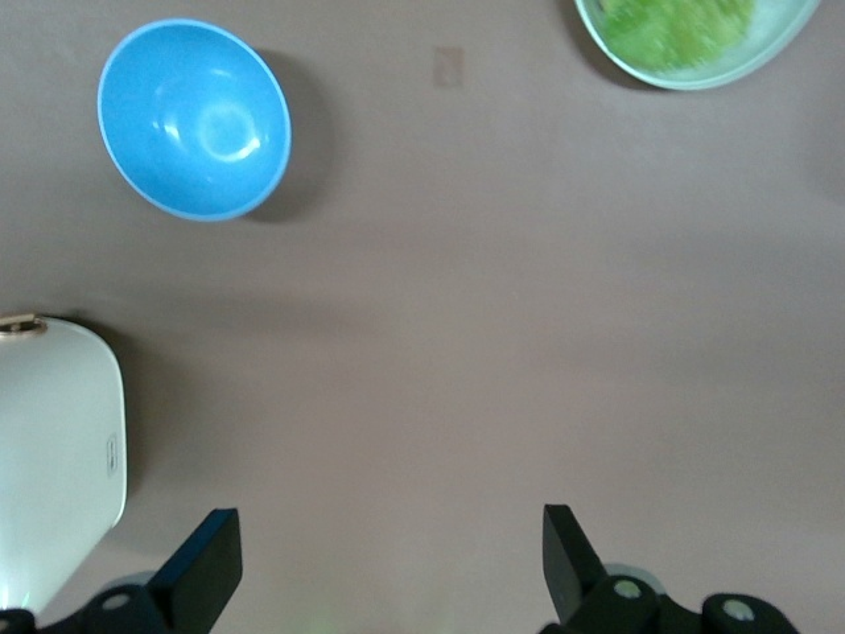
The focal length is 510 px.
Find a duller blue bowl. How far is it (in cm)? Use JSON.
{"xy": [196, 119], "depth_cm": 40.4}
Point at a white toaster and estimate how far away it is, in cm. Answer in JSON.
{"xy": [52, 464], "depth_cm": 38.7}
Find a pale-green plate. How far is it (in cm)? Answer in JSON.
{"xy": [779, 46], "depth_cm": 38.6}
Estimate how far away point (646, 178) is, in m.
0.443
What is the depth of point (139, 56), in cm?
35.8
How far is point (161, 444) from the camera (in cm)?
51.2
